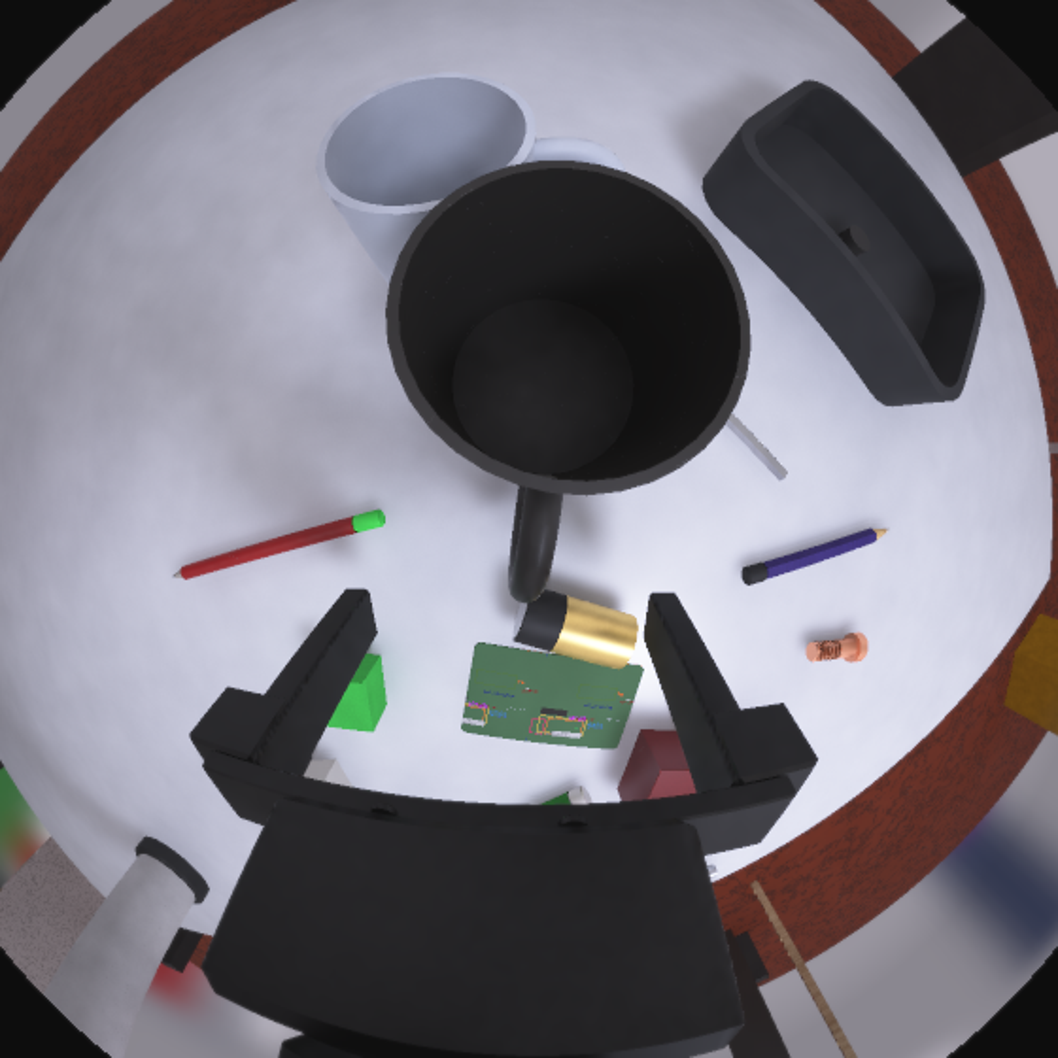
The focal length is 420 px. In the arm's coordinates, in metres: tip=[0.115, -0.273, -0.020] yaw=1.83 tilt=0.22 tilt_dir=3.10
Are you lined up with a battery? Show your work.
Battery: pixel (577, 630)
Going straight down, the gripper lands at: (507, 583)
Gap right in the picture ≈ 0.029 m
Gap up in the picture ≈ -0.013 m
Picture right, in the arm's axes = (cos(yaw), sin(yaw)) = (cos(1.83), sin(1.83)) = (-0.256, 0.967)
Picture up, in the arm's axes = (-sin(yaw), cos(yaw)) = (-0.967, -0.256)
Move = gap right × picture right + gap up × picture up = 0.029 × (-0.256, 0.967) + (-0.013) × (-0.967, -0.256) = (0.005, 0.031) m
Target = tip + move = (0.115, -0.273) + (0.005, 0.031) = (0.120, -0.242) m
Distance to move = √(0.005² + 0.031²) = 0.031 m
Lined up (within 0.02 m)? 0.031 ≥ 0.02, so no
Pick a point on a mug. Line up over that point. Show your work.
Mug: pixel (567, 337)
Going straight down, the gripper lands at: (507, 583)
Gap right in the picture ≈ 0.026 m
Gap up in the picture ≈ 0.111 m
Picture right, in the arm's axes = (cos(yaw), sin(yaw)) = (cos(1.83), sin(1.83)) = (-0.256, 0.967)
Picture up, in the arm's axes = (-sin(yaw), cos(yaw)) = (-0.967, -0.256)
Move = gap right × picture right + gap up × picture up = 0.026 × (-0.256, 0.967) + 0.111 × (-0.967, -0.256) = (-0.114, -0.003) m
Target = tip + move = (0.115, -0.273) + (-0.114, -0.003) = (0.001, -0.276) m
Distance to move = √((-0.114)² + (-0.003)²) = 0.114 m
Lined up before moving (within 0.02 m)? 0.114 ≥ 0.02, so no
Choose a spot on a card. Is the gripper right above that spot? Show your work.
Card: pixel (548, 698)
Going straight down, the gripper lands at: (507, 583)
Gap right in the picture ≈ 0.020 m
Gap up in the picture ≈ -0.061 m
Picture right, in the arm's axes = (cos(yaw), sin(yaw)) = (cos(1.83), sin(1.83)) = (-0.256, 0.967)
Picture up, in the arm's axes = (-sin(yaw), cos(yaw)) = (-0.967, -0.256)
Move = gap right × picture right + gap up × picture up = 0.020 × (-0.256, 0.967) + (-0.061) × (-0.967, -0.256) = (0.054, 0.035) m
Target = tip + move = (0.115, -0.273) + (0.054, 0.035) = (0.169, -0.238) m
Distance to move = √(0.054² + 0.035²) = 0.064 m
Lined up (within 0.02 m)? 0.064 ≥ 0.02, so no
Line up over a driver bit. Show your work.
Driver bit: pixel (756, 446)
Going straight down, the gripper lands at: (507, 583)
Gap right in the picture ≈ 0.120 m
Gap up in the picture ≈ 0.065 m
Picture right, in the arm's axes = (cos(yaw), sin(yaw)) = (cos(1.83), sin(1.83)) = (-0.256, 0.967)
Picture up, in the arm's axes = (-sin(yaw), cos(yaw)) = (-0.967, -0.256)
Move = gap right × picture right + gap up × picture up = 0.120 × (-0.256, 0.967) + 0.065 × (-0.967, -0.256) = (-0.094, 0.099) m
Target = tip + move = (0.115, -0.273) + (-0.094, 0.099) = (0.021, -0.174) m
Distance to move = √((-0.094)² + 0.099²) = 0.137 m
Lined up before moving (within 0.02 m)? 0.137 ≥ 0.02, so no
